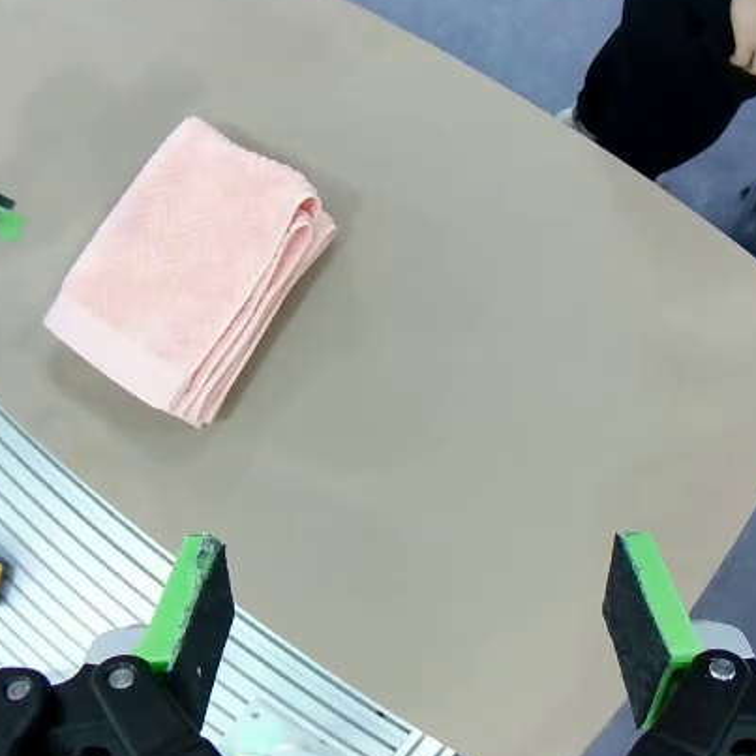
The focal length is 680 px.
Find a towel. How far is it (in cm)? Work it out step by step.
Pixel: (169, 301)
Edge pixels: (117, 381), (265, 157)
Apparent size = sqrt((265 - 117)^2 + (381 - 157)^2) = 268 px
True size ≈ 25.2 cm
Depth = focal length * true size / apparent size = 680 * 25.2 / 268 = 63.9 cm
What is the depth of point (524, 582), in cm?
63.5
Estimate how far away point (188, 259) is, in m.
0.621
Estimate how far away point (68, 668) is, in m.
0.783
